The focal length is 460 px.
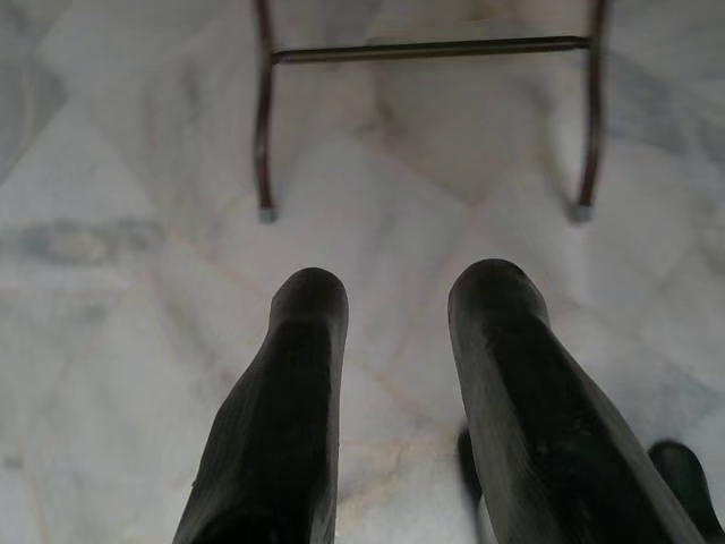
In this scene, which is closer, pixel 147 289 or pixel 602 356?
pixel 602 356

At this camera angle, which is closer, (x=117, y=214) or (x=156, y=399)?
(x=156, y=399)

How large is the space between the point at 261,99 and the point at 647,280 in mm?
574

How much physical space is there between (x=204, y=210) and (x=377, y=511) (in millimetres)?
500

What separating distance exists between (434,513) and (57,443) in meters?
0.552

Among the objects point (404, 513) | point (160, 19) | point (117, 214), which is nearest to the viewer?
point (404, 513)

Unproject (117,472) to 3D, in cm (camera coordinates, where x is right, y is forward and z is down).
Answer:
(-35.8, 67.3, 28.7)

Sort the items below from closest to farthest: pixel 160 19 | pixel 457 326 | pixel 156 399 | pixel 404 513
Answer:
pixel 457 326, pixel 404 513, pixel 156 399, pixel 160 19

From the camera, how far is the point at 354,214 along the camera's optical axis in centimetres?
69.4

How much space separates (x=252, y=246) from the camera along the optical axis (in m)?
0.706

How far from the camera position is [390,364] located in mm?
647

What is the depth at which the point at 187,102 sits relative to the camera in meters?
0.789

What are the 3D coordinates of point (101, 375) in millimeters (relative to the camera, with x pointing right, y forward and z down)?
(-396, 701, 156)

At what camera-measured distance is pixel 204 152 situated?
756 mm

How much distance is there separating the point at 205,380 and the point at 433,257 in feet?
1.215

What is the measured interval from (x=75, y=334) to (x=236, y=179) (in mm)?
341

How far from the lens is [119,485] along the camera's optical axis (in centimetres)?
66.9

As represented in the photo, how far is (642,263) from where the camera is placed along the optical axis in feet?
2.096

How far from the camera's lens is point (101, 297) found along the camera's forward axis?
2.376ft

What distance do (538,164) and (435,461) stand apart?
0.437 m

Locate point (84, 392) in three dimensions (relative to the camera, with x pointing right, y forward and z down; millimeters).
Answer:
(-421, 700, 181)

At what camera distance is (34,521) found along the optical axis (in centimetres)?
67.6
